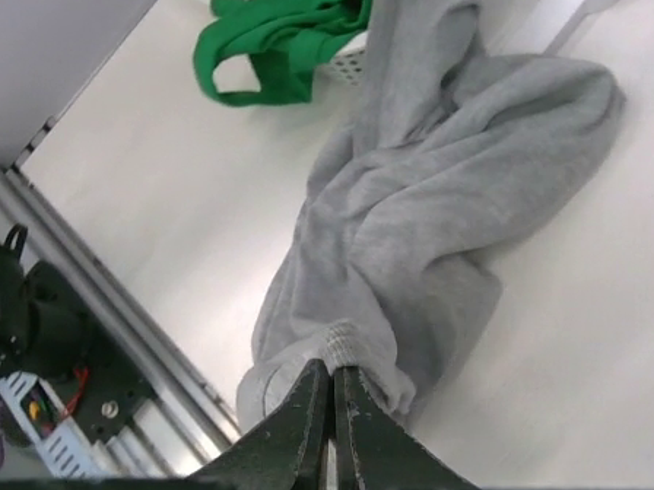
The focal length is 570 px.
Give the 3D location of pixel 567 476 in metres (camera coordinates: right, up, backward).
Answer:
(0.150, -0.144, -0.341)

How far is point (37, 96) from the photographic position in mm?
697

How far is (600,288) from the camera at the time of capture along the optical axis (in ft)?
1.23

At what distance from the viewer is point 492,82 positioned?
40.4 cm

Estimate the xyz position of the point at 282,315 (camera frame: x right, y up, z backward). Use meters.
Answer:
(-0.034, -0.054, -0.434)

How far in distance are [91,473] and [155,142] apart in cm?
31.4

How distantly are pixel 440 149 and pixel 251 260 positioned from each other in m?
0.19

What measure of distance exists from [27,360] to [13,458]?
4.98 inches

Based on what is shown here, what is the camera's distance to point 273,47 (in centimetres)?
43.9

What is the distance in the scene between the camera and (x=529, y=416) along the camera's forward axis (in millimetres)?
362

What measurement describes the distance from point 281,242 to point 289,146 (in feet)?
0.30

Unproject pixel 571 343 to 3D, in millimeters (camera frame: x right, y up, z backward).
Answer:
(162, -65, -368)

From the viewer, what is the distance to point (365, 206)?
437mm

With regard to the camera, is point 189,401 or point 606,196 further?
point 189,401

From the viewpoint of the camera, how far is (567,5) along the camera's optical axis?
1.424ft

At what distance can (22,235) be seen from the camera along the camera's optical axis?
1.822 feet

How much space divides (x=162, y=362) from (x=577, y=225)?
0.35 m

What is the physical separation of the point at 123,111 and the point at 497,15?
0.38m

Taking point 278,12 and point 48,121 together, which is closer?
point 278,12

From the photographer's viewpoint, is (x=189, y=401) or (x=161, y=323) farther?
(x=161, y=323)

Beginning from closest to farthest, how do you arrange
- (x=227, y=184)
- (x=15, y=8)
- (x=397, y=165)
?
(x=397, y=165), (x=227, y=184), (x=15, y=8)

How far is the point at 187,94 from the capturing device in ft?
1.93

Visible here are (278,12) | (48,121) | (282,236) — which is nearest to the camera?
(278,12)
